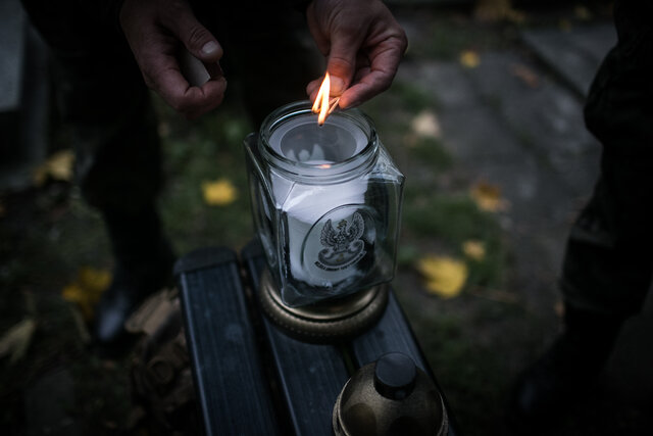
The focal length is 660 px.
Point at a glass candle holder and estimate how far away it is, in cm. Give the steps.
Pixel: (324, 203)
Edges: (304, 103), (341, 295)
Span in the image = sqrt((341 - 304)**2 + (295 - 103)**2) = 196 px
Real span ~ 16.1 cm
Depth = focal length * real span / span in the image = 660 * 16.1 / 196 = 54.2 cm
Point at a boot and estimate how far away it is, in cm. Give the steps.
Pixel: (132, 271)
Edges: (107, 348), (151, 206)
Span in the image = sqrt((151 - 107)**2 + (348 - 206)**2) = 149 px
Real span ~ 20.4 cm
Depth = focal length * real span / span in the image = 660 * 20.4 / 149 = 90.4 cm
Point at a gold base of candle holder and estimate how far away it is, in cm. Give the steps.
Pixel: (323, 312)
Edges: (263, 310), (381, 315)
Span in the image = sqrt((381 - 263)**2 + (315 - 310)**2) = 118 px
Real span ~ 10.4 cm
Depth = focal length * real span / span in the image = 660 * 10.4 / 118 = 58.2 cm
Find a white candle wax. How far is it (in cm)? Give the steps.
Pixel: (320, 201)
Edges: (314, 117), (327, 285)
Span in the image = sqrt((327 - 314)**2 + (285 - 117)**2) = 169 px
Real span ~ 13.7 cm
Depth = focal length * real span / span in the image = 660 * 13.7 / 169 = 53.5 cm
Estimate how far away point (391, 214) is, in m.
0.569
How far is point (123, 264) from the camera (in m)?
0.916
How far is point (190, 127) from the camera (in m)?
1.256
